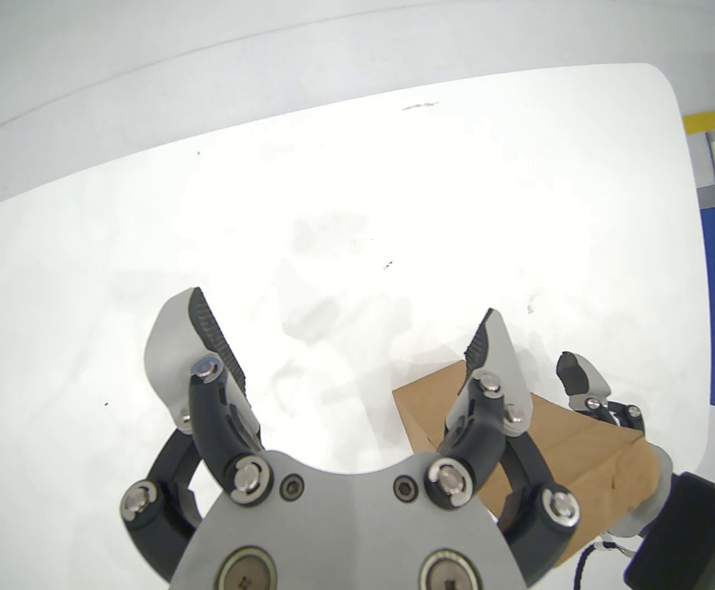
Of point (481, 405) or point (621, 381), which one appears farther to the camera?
point (621, 381)

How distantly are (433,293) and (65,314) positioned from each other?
1.064 ft

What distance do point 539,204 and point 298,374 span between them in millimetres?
293

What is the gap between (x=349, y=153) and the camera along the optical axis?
234 mm

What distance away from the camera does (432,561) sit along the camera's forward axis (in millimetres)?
46

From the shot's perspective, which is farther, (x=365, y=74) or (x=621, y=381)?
(x=621, y=381)

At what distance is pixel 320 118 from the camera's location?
22.8 centimetres

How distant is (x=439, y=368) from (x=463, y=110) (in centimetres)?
24.9

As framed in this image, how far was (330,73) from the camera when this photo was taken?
0.235 meters

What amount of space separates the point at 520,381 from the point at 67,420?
0.340 meters

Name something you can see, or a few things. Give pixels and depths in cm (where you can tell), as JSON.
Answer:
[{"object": "bare tabletop", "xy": [391, 196], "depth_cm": 24.3}, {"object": "carton", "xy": [586, 447]}]

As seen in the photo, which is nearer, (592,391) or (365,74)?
(592,391)

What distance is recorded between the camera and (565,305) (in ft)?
0.920

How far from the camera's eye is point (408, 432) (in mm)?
247

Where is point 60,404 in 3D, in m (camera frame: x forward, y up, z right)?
(0.215, -0.089, -0.252)

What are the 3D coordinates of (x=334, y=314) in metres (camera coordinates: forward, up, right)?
(0.244, -0.011, -0.012)

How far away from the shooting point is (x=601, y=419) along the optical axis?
20.0cm

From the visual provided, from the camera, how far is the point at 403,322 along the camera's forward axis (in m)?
0.255
